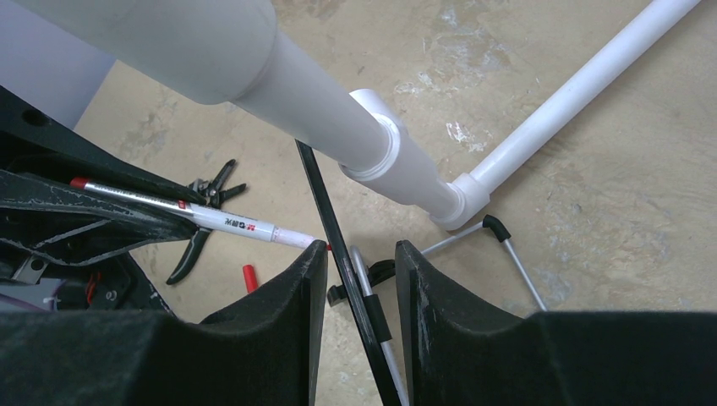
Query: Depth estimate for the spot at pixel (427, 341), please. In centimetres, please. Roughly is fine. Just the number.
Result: 7
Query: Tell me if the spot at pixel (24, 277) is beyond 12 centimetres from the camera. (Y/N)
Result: Y
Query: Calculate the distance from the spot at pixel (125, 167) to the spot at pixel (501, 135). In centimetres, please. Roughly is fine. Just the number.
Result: 29
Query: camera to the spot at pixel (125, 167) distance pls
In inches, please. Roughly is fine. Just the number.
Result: 7
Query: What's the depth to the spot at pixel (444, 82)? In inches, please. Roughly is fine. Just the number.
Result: 15
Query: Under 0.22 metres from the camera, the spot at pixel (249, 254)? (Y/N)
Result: N
